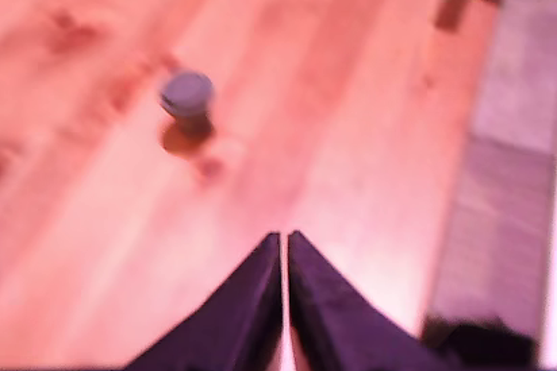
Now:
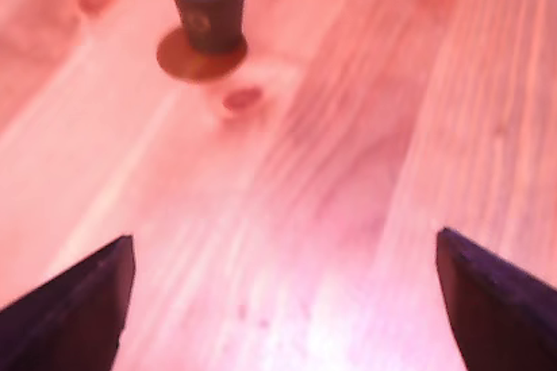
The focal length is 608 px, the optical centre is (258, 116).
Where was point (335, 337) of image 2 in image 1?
hidden
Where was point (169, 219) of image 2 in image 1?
[166, 240]
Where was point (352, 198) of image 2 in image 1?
[267, 226]
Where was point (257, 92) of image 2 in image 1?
[219, 163]
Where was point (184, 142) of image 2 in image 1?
[175, 194]
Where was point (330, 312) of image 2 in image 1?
hidden
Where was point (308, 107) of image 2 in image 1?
[248, 171]
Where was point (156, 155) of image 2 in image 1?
[159, 203]
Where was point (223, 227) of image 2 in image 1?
[195, 244]
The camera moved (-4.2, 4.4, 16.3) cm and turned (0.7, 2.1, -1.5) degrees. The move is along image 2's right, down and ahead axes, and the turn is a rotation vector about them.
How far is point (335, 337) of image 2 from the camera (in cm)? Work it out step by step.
In image 1: hidden, so can't triangulate
Depth by eye ≈ 17.4 cm
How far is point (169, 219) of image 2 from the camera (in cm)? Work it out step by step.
In image 1: (166, 240)
Lens distortion: small
With the camera's turn undone = (166, 240) rotated by (-0.7, -2.1, 1.5) degrees = (139, 246)
Parallax in x = 139 − 169 = -30 px
Pixels from centre = 139 − 258 = -119 px
Depth = (focal length × move right − pixels from centre × move ahead) / parallax = (608 × (-4.2) − (-119) × 16.3) / (-30) = (-2553.6 − (-1939.7)) / (-30) = -613.9 / (-30) = 20.5 cm
